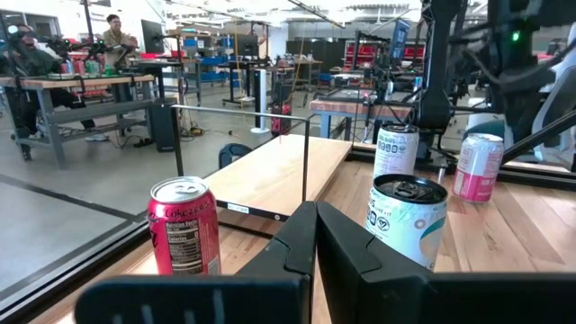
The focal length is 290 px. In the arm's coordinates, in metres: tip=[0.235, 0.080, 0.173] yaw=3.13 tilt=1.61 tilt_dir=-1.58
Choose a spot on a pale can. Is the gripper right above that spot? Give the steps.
Pale can: at (407, 203)
Going straight down, the gripper lands: below the picture
Gap right in the picture ≈ 0.074 m
Gap up in the picture ≈ 0.089 m
Picture right, in the arm's axes = (cos(yaw), sin(yaw)) = (cos(3.13), sin(3.13)) = (-1.000, 0.012)
Picture up, in the arm's axes = (-sin(yaw), cos(yaw)) = (-0.012, -1.000)
Move = gap right × picture right + gap up × picture up = 0.074 × (-1.000, 0.012) + 0.089 × (-0.012, -1.000) = (-0.075, -0.088) m
Target = tip + move = (0.235, 0.080) + (-0.075, -0.088) = (0.160, -0.008) m
Distance to move = √((-0.075)² + (-0.088)²) = 0.116 m
Lined up (within 0.02 m)? 0.116 ≥ 0.02, so no
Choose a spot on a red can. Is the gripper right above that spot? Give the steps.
Red can: at (183, 216)
Going straight down, the gripper lands: below the picture
Gap right in the picture ≈ -0.105 m
Gap up in the picture ≈ 0.138 m
Picture right, in the arm's axes = (cos(yaw), sin(yaw)) = (cos(3.13), sin(3.13)) = (-1.000, 0.012)
Picture up, in the arm's axes = (-sin(yaw), cos(yaw)) = (-0.012, -1.000)
Move = gap right × picture right + gap up × picture up = -0.105 × (-1.000, 0.012) + 0.138 × (-0.012, -1.000) = (0.103, -0.139) m
Target = tip + move = (0.235, 0.080) + (0.103, -0.139) = (0.338, -0.059) m
Distance to move = √(0.103² + (-0.139)²) = 0.173 m
Lined up (within 0.02 m)? 0.173 ≥ 0.02, so no
